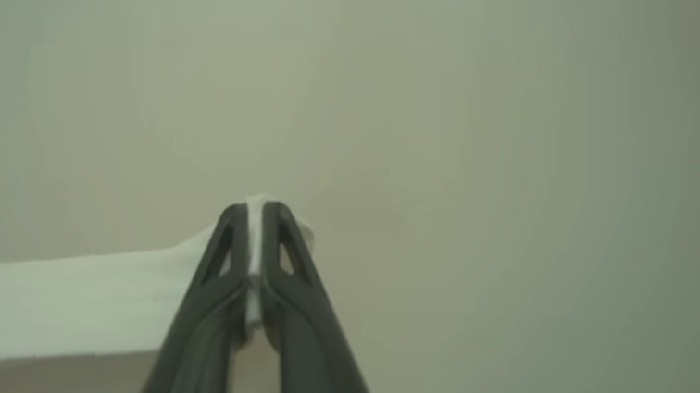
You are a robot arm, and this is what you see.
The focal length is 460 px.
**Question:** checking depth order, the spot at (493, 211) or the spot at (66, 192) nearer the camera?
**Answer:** the spot at (66, 192)

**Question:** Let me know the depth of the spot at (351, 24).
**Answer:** 32.1 cm

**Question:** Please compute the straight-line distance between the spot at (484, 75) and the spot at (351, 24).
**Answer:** 9.8 cm

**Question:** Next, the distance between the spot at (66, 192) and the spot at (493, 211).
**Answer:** 28.0 cm

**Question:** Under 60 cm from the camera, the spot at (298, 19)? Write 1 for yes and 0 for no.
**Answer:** 1

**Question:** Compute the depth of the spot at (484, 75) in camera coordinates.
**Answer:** 32.9 cm

